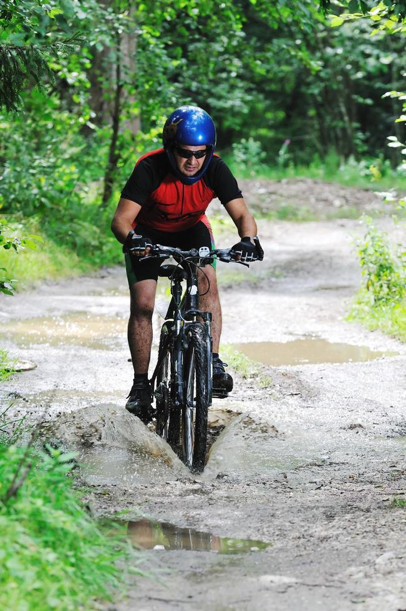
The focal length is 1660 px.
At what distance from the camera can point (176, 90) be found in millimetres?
28562

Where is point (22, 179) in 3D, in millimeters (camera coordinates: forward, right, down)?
(25734, -2796, -1950)

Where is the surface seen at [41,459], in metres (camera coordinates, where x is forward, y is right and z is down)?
(9.52, -0.93, 0.88)

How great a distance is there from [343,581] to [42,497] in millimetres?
1204

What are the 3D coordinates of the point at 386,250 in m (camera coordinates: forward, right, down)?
(20.62, 2.29, -0.69)

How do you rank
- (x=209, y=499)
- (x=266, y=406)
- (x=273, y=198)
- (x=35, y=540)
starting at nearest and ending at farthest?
(x=35, y=540)
(x=209, y=499)
(x=266, y=406)
(x=273, y=198)

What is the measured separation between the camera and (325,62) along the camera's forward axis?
54.4 metres

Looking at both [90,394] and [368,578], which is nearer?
[368,578]

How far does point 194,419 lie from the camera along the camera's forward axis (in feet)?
33.4

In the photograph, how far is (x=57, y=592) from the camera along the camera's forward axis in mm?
5398

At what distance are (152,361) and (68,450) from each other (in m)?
6.17

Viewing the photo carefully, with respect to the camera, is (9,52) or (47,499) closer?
(47,499)

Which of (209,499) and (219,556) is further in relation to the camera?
(209,499)

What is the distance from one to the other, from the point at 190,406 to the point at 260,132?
53.0 meters

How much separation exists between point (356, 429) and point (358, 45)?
39367 millimetres

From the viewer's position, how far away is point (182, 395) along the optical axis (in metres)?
10.2

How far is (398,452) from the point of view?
1091 centimetres

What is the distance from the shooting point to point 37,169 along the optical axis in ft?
85.1

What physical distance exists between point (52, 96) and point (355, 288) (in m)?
7.09

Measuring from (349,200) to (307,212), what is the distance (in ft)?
9.47

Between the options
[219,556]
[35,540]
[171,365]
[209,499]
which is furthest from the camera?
[171,365]

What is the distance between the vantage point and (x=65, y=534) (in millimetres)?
5992

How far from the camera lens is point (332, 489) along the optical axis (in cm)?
924
